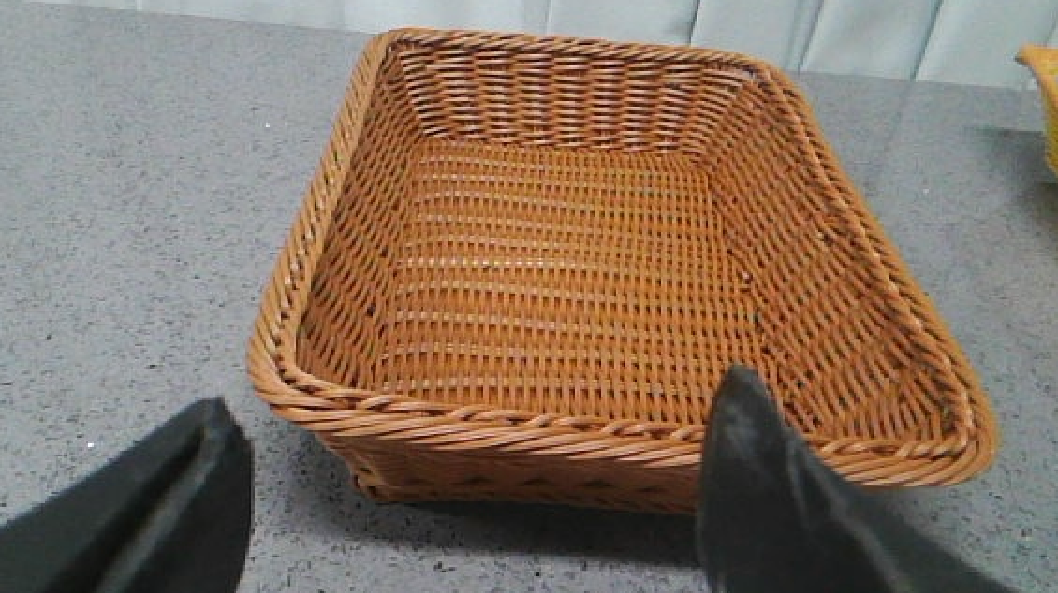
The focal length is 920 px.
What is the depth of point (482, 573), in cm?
30.8
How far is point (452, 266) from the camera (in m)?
0.44
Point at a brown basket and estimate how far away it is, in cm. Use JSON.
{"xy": [545, 232], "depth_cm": 47.5}
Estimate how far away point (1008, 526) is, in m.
0.35
